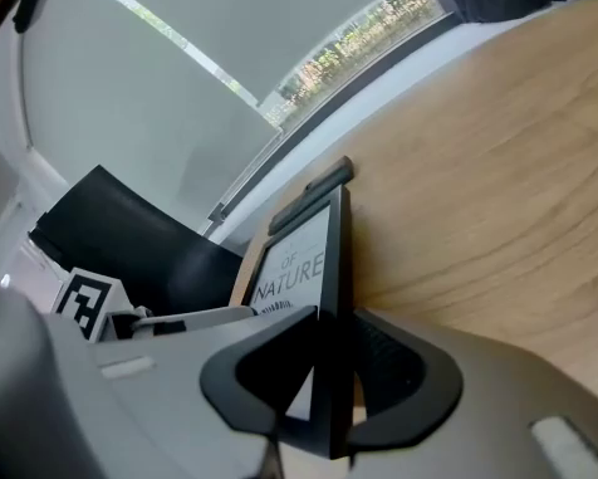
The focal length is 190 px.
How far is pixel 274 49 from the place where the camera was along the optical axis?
0.46m

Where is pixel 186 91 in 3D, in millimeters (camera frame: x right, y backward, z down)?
(-490, -605, -582)

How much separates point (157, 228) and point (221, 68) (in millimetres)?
660

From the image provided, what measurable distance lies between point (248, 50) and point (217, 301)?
972mm

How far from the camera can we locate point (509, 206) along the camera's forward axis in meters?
0.07

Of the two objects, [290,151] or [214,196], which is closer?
[290,151]

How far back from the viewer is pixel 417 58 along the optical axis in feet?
1.21

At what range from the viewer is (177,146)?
0.82 metres

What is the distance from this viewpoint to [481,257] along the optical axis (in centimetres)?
7.4

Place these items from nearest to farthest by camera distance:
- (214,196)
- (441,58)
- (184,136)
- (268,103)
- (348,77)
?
(441,58), (348,77), (268,103), (184,136), (214,196)

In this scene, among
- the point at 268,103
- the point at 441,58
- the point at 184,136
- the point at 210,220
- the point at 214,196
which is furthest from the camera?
the point at 210,220

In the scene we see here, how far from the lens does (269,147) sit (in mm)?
794

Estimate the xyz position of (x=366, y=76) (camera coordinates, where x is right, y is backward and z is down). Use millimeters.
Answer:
(222, -505, -586)

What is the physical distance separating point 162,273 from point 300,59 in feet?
3.04

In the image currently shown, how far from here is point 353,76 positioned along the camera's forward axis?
0.53 metres

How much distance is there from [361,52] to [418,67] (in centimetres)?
24.5

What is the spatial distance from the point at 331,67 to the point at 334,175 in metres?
0.63

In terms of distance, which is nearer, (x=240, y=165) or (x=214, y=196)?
(x=240, y=165)

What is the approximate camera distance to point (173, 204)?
116.6 centimetres

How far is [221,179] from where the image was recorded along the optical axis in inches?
38.13

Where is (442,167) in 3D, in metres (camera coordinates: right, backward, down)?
(0.114, -0.117, -0.056)

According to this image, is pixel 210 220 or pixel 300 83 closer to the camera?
pixel 300 83

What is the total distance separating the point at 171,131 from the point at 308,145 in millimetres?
680
